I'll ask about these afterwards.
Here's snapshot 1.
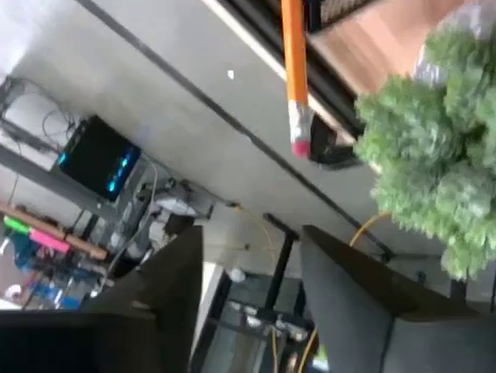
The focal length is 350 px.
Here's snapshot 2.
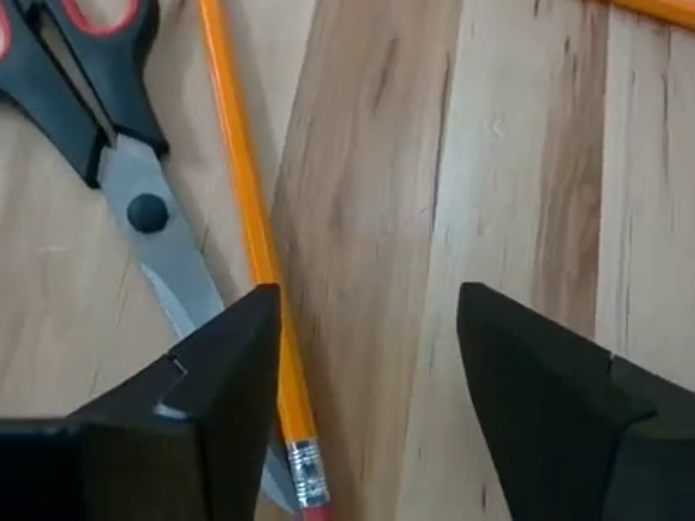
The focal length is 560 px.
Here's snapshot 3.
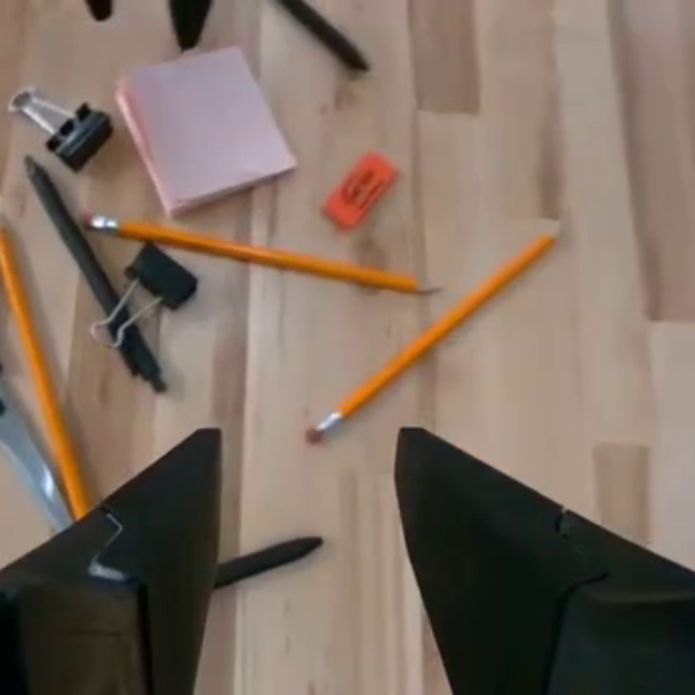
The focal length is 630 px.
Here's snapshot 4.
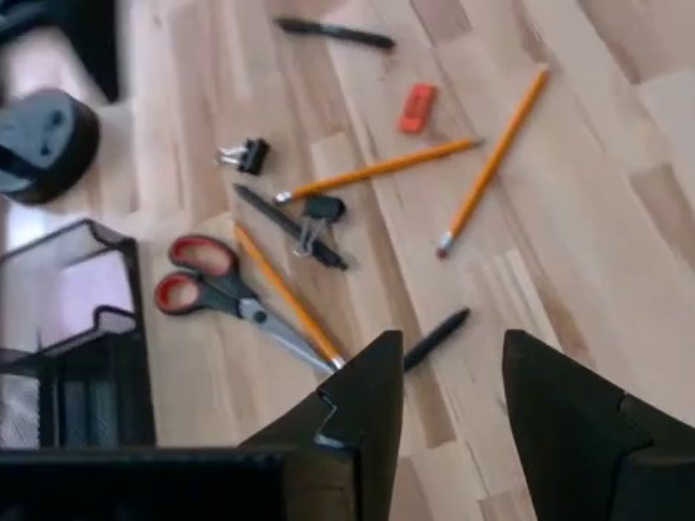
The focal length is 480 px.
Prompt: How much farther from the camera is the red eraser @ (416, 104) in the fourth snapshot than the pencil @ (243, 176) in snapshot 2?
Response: 27.4 cm

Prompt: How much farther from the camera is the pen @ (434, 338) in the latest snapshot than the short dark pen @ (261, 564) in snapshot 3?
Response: 5.7 cm

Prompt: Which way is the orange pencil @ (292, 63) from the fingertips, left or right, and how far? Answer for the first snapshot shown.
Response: right: 1.3 cm

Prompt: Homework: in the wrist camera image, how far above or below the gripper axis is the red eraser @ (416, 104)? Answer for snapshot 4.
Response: up: 4.9 cm

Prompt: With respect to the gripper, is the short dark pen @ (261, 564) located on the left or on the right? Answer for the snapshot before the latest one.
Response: left

